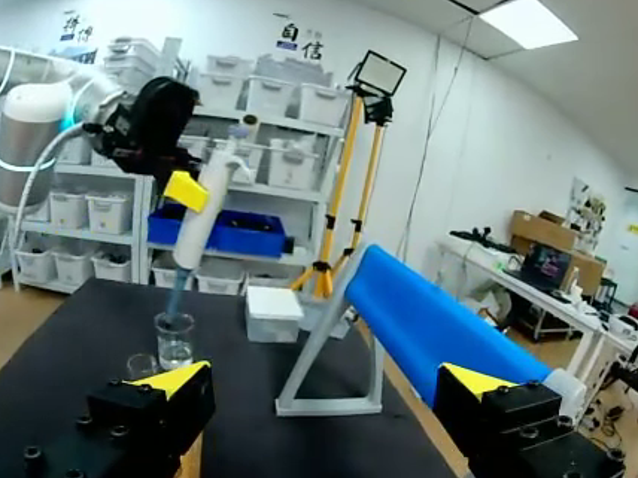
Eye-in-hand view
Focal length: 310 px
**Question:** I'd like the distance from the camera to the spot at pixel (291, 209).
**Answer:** ~8.0 feet

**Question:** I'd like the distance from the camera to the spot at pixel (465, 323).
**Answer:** ~0.6 feet

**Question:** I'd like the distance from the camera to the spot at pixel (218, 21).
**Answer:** ~6.3 feet

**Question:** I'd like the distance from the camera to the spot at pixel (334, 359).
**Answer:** ~1.9 feet

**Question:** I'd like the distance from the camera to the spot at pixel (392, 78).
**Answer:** ~5.3 feet

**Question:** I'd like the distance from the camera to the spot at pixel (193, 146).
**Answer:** ~5.6 feet

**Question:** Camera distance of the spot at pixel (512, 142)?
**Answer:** ~8.9 feet

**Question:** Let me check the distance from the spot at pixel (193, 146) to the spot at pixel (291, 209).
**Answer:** ~3.2 feet

